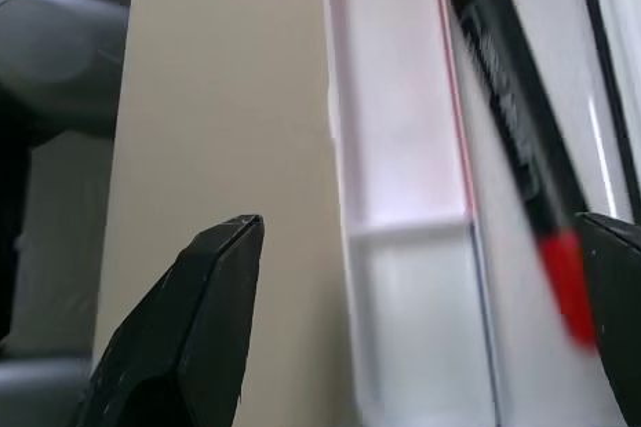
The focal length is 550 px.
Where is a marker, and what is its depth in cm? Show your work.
Pixel: (547, 186)
Opposite edges: (507, 159), (561, 141)
Size in pixels = √((561 - 507)² + (159 - 141)²) = 57 px
Real size ≈ 1.5 cm
Distance from the camera = focal length × real size / size in pixels = 550 × 1.5 / 57 = 14.5 cm
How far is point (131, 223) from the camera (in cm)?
17.5
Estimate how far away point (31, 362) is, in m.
0.311
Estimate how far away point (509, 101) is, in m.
0.157
